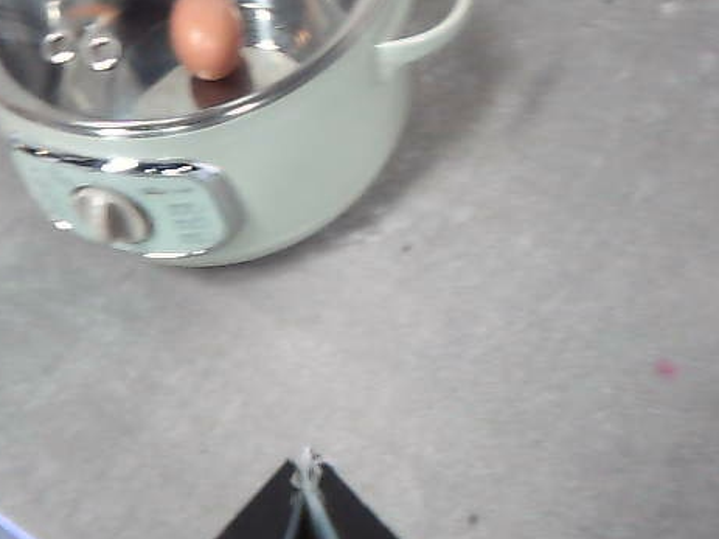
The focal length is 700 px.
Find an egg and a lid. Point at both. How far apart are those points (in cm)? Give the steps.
Egg: at (204, 20), depth ≈ 40.5 cm
Lid: at (67, 47), depth ≈ 41.4 cm
Gap in the image plane ≈ 8.3 cm
Depth gap = 41.4 − 40.5 = 0.9 cm
Total distance = √(gap in the image plane² + depth gap²) = √(8.3² + 0.9²) = 8.3 cm
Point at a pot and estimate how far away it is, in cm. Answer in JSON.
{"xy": [166, 165], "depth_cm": 32.8}
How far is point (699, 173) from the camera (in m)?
0.423
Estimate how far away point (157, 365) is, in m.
0.414
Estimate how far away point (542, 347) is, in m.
0.391
